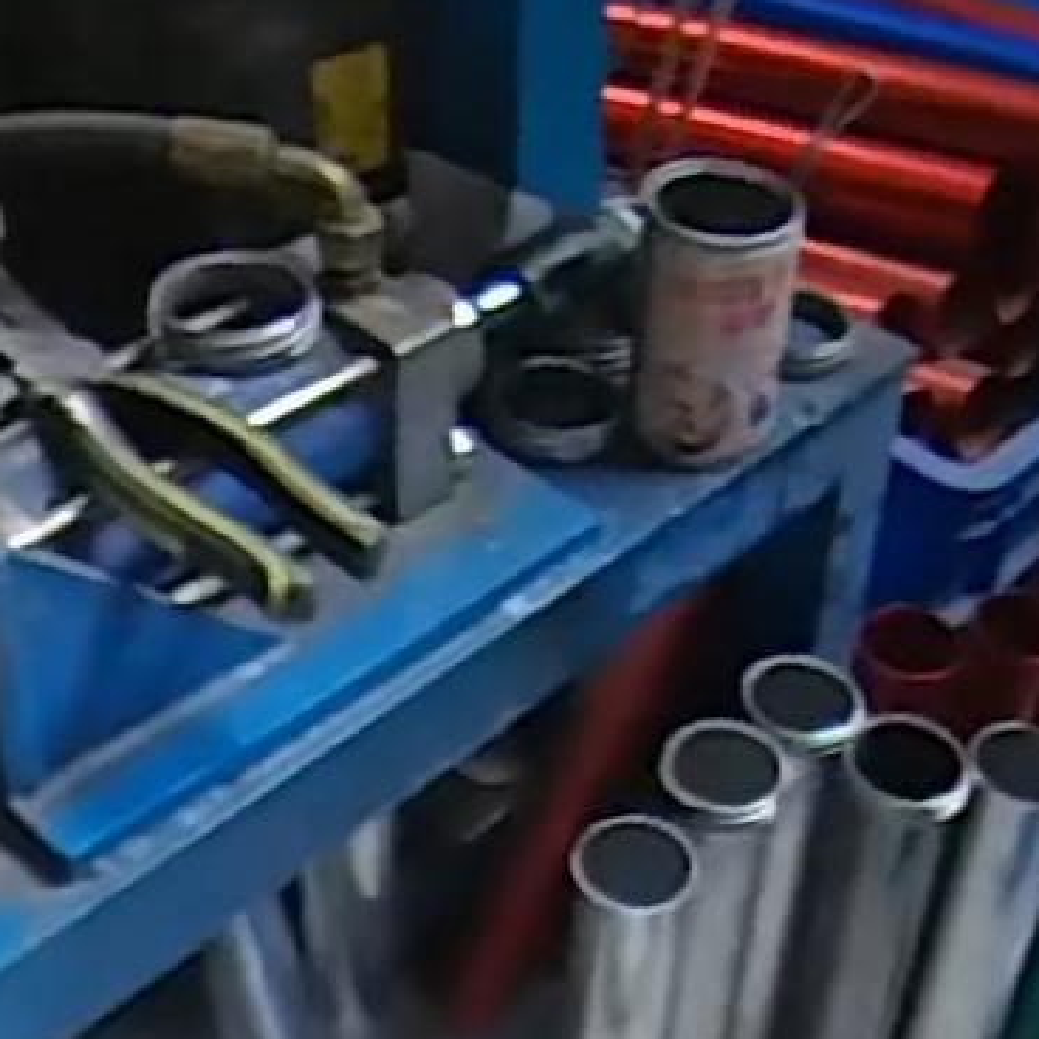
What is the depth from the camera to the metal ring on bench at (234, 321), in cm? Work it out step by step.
Edges: (144, 313), (322, 313)
True span parallel to the image plane ~ 6.5 cm
Span in pixels = 322 - 144 = 178 px
Focal length ~ 1860 px
Depth = focal length * true span / span in pixels = 1860 * 6.5 / 178 = 67.9 cm
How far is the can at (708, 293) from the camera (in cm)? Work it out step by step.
Edges: (723, 158), (712, 466)
True span parallel to the image plane ~ 12.8 cm
Span in pixels = sqrt((723 - 712)**2 + (466 - 158)**2) = 308 px
Depth = focal length * true span / span in pixels = 1860 * 12.8 / 308 = 77.3 cm
